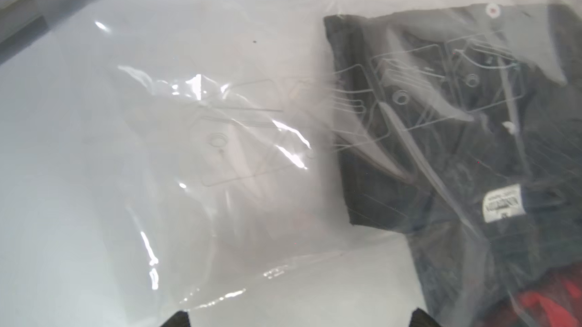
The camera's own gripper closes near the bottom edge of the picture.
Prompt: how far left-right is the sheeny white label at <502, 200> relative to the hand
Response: 14.1 centimetres right

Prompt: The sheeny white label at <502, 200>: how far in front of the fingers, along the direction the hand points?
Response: around 7.5 centimetres

